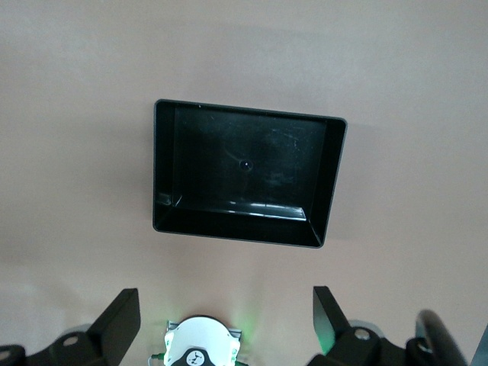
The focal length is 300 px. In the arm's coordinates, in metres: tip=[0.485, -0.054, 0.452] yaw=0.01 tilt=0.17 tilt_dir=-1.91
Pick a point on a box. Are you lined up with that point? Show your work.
Box: at (329, 183)
Going straight down, the gripper lands at: (251, 151)
Offset right in the image ≈ 0.145 m
Offset up in the image ≈ -0.045 m
Image right, in the arm's axes = (cos(yaw), sin(yaw)) = (cos(0.01), sin(0.01)) = (1.000, 0.010)
Image up, in the arm's axes = (-sin(yaw), cos(yaw)) = (-0.010, 1.000)
Move = offset right * image right + offset up * image up = 0.145 * (1.000, 0.010) + (-0.045) * (-0.010, 1.000) = (0.145, -0.044) m
New position = tip + move = (0.485, -0.054) + (0.145, -0.044) = (0.630, -0.098) m
Distance to move = sqrt(0.145^2 + (-0.044)^2) = 0.152 m
Lined up (within 0.02 m)? 0.152 >= 0.02, so no
